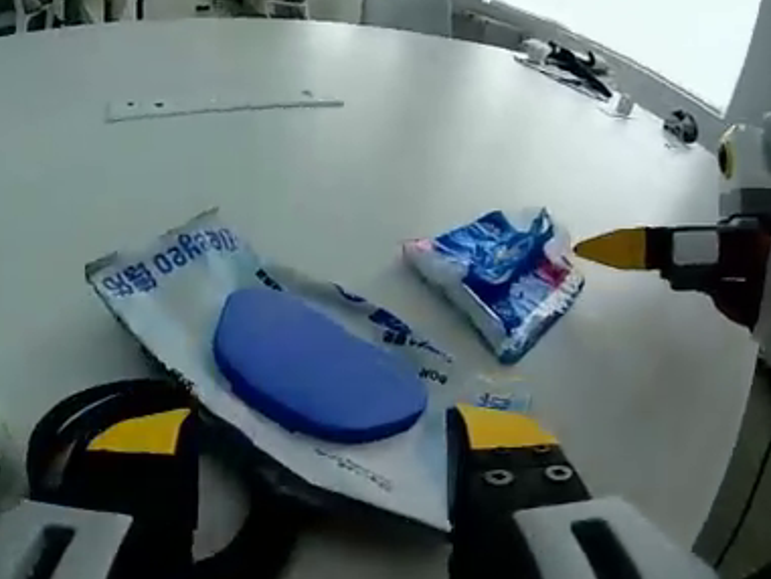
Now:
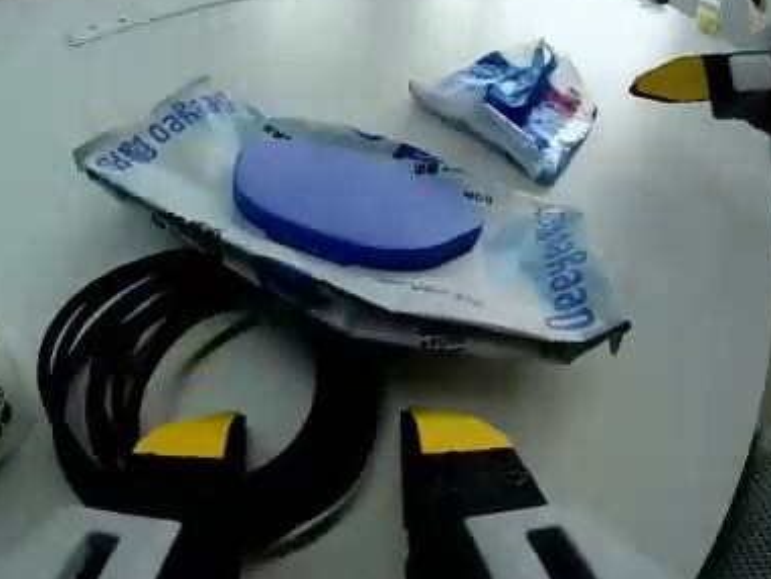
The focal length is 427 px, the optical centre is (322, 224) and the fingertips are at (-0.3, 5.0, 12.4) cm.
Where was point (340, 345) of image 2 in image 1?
[271, 494]
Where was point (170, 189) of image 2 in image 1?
[160, 325]
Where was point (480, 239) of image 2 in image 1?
[420, 420]
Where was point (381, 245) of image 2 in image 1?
[323, 420]
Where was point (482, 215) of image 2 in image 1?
[429, 397]
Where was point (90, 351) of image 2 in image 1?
[71, 445]
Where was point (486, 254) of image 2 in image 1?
[422, 433]
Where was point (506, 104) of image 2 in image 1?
[487, 281]
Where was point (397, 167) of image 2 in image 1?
[369, 331]
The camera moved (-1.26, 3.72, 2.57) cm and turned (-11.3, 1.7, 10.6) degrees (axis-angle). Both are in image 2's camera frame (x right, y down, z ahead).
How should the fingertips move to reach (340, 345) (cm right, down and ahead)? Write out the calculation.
Match in image 1: (271, 494)
Lens distortion: too large to triangulate
Estimated depth ≈ 14.3 cm
Right of the camera = (x − centre x) × depth ÷ focal length = (340 − 322) × 14.3 ÷ 427 = 0.6 cm
Down from the camera = (y − centre y) × depth ÷ focal length = (345 − 224) × 14.3 ÷ 427 = 4.1 cm
Offset = (right, down, depth) − fingertips = (0.6, 4.1, 14.3) − (-0.3, 5.0, 12.4) = (0.9, -0.9, 1.9) cm
Would closing now pinch that exact spot? no
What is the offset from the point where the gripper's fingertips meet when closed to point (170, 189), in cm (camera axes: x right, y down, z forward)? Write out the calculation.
Match in image 1: (160, 325)
Lens distortion: too large to triangulate
Estimated depth ≈ 16.2 cm
Right of the camera ≈ -6.0 cm
Down from the camera ≈ -1.4 cm
Offset = (right, down, depth) − fingertips = (-6.0, -1.4, 16.2) − (-0.3, 5.0, 12.4) = (-5.7, -6.4, 3.8) cm
Would closing now pinch that exact spot? no
